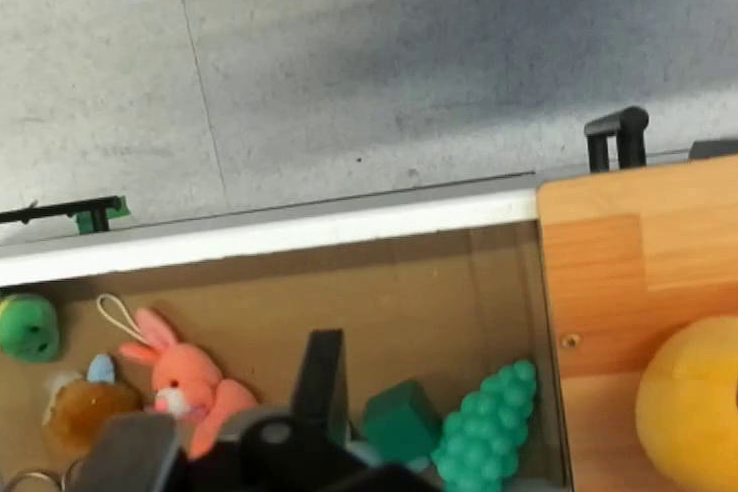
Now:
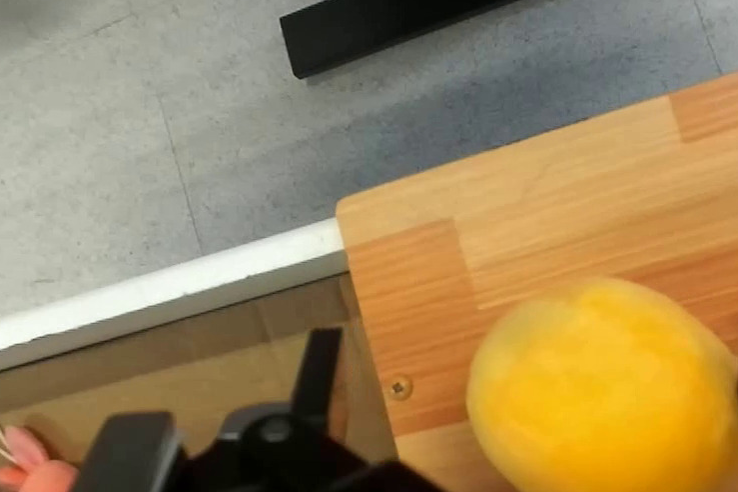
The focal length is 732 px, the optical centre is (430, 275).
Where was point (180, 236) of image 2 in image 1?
[185, 92]
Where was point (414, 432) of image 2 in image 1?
[578, 377]
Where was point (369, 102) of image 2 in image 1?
out of view
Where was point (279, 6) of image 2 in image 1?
out of view
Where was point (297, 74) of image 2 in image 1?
out of view
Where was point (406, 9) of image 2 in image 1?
out of view
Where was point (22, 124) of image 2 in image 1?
out of view
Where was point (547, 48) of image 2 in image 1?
out of view
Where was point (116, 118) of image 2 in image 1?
out of view
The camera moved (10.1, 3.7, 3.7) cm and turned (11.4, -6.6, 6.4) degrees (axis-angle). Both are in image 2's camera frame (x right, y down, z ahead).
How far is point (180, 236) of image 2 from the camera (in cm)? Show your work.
In image 1: (185, 92)
Lens distortion: small
With the camera's turn undone = (185, 92) rotated by (-11.4, 6.6, -6.4) degrees = (271, 266)
Parallax in x = 271 − 180 = 91 px
Pixels from centre = 271 − 430 = -159 px
Depth = (focal length × move right − pixels from centre × move ahead) / parallax = (732 × 10.1 − (-159) × 3.7) / 91 = (7393.2 − (-588.3)) / 91 = 7981.5 / 91 = 87.7 cm
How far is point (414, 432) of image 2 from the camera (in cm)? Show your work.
In image 1: (578, 377)
Lens distortion: small
With the camera's turn undone = (578, 377) rotated by (-11.4, 6.6, -6.4) degrees = (698, 514)
Parallax in x = 698 − 414 = 284 px
Pixels from centre = 698 − 430 = 268 px
Depth = (focal length × move right − pixels from centre × move ahead) / parallax = (732 × 10.1 − 268 × 3.7) / 284 = (7393.2 − 991.6) / 284 = 6401.6 / 284 = 22.5 cm
